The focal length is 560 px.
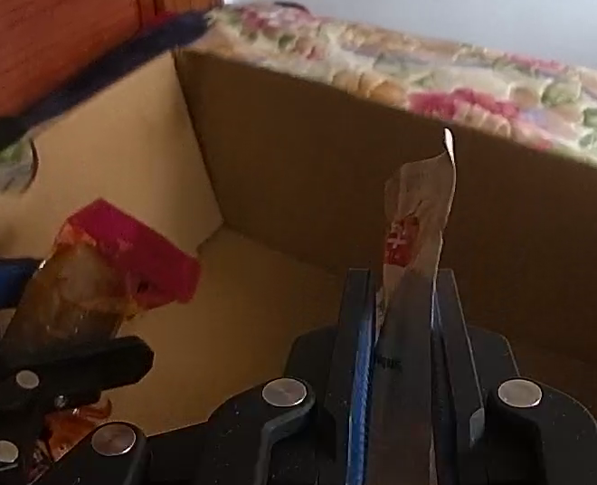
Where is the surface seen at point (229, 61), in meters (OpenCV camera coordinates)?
(-0.038, -0.092, 0.278)

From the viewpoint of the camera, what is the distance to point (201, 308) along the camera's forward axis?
31.9cm

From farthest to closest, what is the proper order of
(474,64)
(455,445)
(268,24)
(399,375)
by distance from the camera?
(268,24)
(474,64)
(399,375)
(455,445)

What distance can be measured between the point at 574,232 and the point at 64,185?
0.791 ft

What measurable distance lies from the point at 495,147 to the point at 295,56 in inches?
35.42

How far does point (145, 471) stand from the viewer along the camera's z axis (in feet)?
0.244

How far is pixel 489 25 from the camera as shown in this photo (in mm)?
1732

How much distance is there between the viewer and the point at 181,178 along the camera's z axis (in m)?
0.325

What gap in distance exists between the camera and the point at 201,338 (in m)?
0.303

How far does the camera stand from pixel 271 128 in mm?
289

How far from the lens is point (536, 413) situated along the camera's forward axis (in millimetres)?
73

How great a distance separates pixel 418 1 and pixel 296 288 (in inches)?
69.65

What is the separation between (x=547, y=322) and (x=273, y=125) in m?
0.177

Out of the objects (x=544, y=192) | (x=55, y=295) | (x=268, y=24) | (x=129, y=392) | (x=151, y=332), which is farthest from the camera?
(x=268, y=24)

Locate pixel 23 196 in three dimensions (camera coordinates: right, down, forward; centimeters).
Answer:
(-13.0, -1.6, 24.0)

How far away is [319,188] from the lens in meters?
0.297

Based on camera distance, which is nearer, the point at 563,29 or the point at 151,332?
the point at 151,332

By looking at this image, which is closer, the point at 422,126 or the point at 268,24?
the point at 422,126

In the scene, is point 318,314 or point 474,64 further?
point 474,64

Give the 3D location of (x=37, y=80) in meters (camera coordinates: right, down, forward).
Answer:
(-0.508, -0.279, 0.951)

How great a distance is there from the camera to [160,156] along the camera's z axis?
1.007ft

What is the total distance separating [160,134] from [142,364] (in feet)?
0.528

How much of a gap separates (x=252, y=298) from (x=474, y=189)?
0.476 ft
